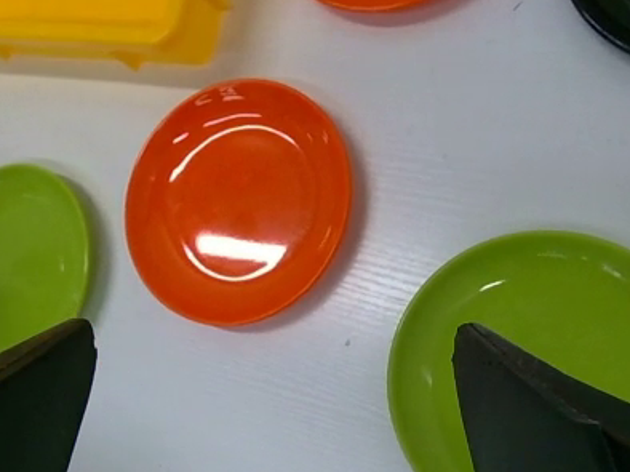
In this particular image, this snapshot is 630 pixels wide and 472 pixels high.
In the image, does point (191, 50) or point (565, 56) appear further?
point (191, 50)

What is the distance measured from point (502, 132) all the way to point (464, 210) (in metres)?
0.05

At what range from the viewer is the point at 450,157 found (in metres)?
0.35

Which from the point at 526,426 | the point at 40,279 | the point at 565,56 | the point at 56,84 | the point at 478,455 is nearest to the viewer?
the point at 526,426

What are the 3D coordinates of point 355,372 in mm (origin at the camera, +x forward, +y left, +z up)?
(345, -22, -75)

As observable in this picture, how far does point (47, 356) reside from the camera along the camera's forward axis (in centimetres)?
11.9

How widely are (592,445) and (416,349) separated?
254 mm

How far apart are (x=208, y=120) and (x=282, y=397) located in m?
0.18

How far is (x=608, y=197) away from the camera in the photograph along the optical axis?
31.9 cm

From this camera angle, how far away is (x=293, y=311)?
1.195 feet

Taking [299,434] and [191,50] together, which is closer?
[299,434]

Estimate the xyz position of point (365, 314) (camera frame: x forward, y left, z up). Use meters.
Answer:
(0.349, -0.028, -0.044)

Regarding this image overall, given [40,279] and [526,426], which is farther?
[40,279]

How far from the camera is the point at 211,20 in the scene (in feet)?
1.32

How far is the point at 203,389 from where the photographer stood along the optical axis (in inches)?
14.73

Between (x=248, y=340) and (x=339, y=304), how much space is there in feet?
0.20

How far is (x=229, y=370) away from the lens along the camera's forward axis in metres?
0.37

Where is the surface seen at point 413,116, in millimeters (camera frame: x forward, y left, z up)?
(363, -56, 68)

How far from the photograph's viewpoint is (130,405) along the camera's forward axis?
1.277ft

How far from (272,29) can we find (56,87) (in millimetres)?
175

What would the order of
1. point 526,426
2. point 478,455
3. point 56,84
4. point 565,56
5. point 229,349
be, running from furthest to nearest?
point 56,84, point 229,349, point 565,56, point 478,455, point 526,426

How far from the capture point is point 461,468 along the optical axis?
1.028 ft

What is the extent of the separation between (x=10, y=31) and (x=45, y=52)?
55mm
